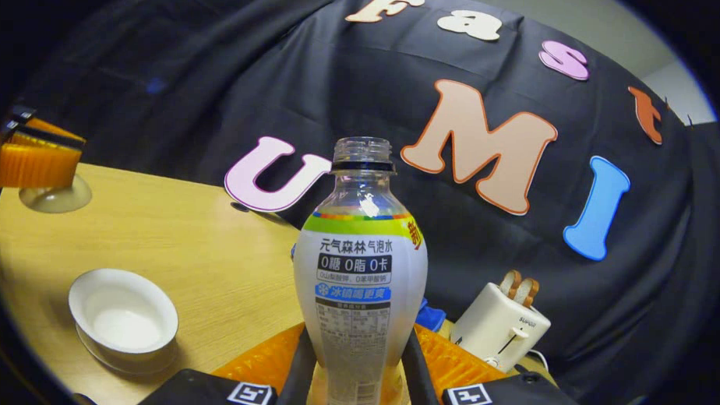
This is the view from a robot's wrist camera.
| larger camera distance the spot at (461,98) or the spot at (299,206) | The spot at (299,206). |
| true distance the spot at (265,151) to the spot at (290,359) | 85.7 cm. |
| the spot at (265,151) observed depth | 83.8 cm. |
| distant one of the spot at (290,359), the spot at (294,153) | The spot at (294,153). |
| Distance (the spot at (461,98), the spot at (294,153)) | 59.6 cm. |
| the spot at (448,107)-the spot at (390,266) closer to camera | The spot at (390,266). |
